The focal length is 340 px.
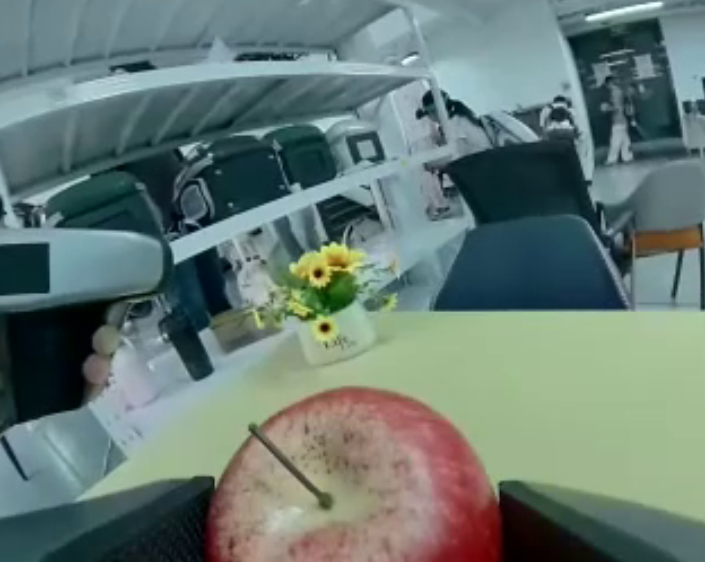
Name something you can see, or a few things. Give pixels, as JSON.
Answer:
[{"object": "red apple", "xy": [353, 529]}]

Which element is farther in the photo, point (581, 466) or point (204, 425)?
point (204, 425)

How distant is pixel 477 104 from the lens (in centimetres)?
495.1

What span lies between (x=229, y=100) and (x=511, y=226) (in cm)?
104.6

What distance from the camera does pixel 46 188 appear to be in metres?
0.965

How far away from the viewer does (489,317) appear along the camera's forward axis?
512 mm

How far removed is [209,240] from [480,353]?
2.288ft

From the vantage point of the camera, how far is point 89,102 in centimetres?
62.8

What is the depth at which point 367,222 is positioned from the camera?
2617 millimetres

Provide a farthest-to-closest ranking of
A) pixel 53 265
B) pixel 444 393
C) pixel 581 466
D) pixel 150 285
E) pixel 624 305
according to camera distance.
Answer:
pixel 624 305 → pixel 444 393 → pixel 581 466 → pixel 150 285 → pixel 53 265

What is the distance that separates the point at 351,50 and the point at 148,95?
1.666 m

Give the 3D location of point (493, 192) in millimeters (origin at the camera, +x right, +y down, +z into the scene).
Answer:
(480, -308, 1117)

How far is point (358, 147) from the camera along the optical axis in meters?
1.503

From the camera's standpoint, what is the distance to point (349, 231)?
99.55 inches

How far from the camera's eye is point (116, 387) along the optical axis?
0.793 meters

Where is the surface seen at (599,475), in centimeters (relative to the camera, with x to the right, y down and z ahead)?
(20.2, 15.2, 21.3)

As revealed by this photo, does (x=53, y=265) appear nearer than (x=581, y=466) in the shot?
Yes

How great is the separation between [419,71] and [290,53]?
76.7 centimetres
